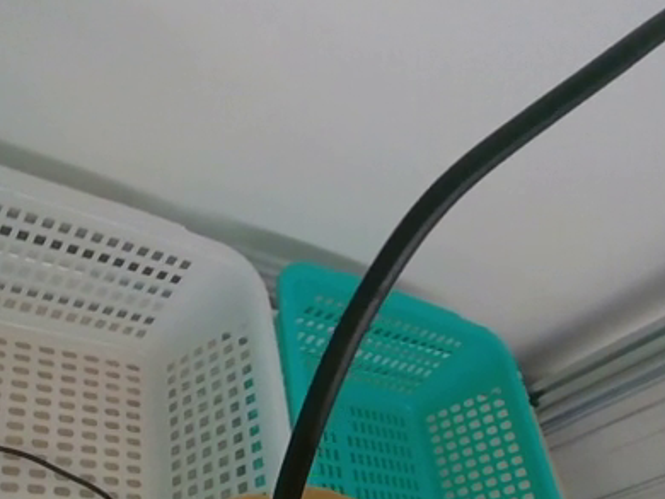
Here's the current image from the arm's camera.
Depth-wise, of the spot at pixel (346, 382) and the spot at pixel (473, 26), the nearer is the spot at pixel (473, 26).
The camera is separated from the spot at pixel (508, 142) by 3.0 inches.
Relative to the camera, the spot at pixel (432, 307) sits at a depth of 22.9 inches.
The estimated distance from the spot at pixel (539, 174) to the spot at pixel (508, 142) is 21.5 inches.
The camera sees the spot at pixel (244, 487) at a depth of 15.1 inches.
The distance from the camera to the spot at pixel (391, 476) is 22.8 inches.
